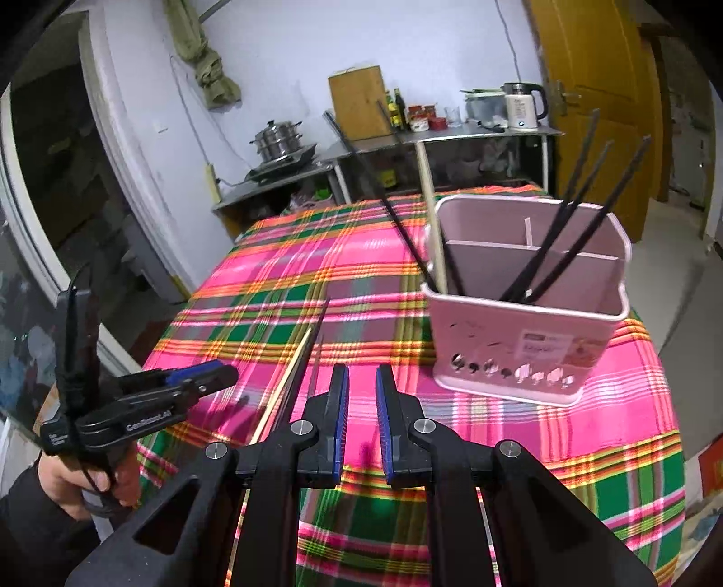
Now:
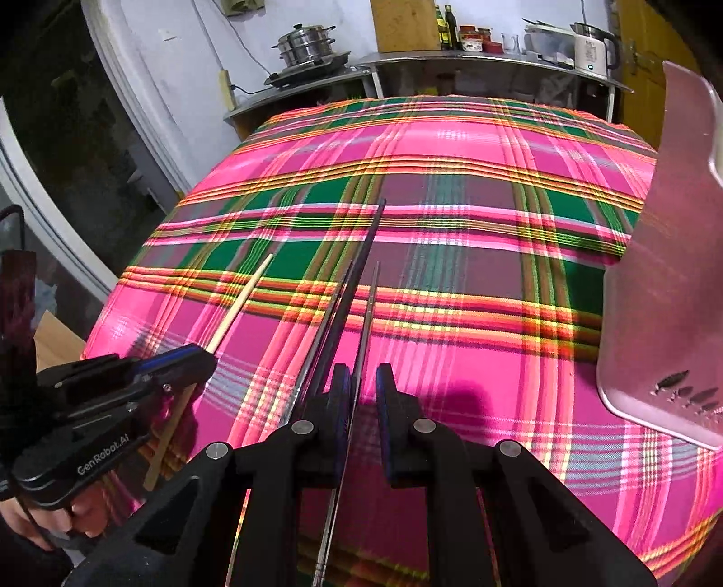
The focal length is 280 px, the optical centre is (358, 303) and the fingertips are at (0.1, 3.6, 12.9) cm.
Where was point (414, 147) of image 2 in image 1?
[349, 258]
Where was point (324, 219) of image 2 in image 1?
[297, 310]
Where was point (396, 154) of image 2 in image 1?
[337, 265]
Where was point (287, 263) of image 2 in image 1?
[278, 336]
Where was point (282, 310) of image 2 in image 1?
[277, 360]
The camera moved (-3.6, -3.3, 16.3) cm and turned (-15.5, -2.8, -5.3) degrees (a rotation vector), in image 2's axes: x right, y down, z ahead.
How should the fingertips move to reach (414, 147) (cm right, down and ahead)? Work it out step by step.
Match in image 1: (349, 258)
Lens distortion: too large to triangulate
Depth: about 23.6 cm
Right of the camera: about 5.4 cm
Down from the camera: about -15.1 cm
From the fingertips = (right, down, depth) - fingertips = (5.4, -15.1, 23.6) - (0.1, 3.6, 12.9) = (5.3, -18.7, 10.7) cm
Between the fingers? no
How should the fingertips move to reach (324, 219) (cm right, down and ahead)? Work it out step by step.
Match in image 1: (297, 310)
Lens distortion: too large to triangulate
Depth: about 21.1 cm
Right of the camera: about -2.7 cm
Down from the camera: about -6.6 cm
From the fingertips = (right, down, depth) - fingertips = (-2.7, -6.6, 21.1) - (0.1, 3.6, 12.9) = (-2.8, -10.2, 8.2) cm
Between the fingers? no
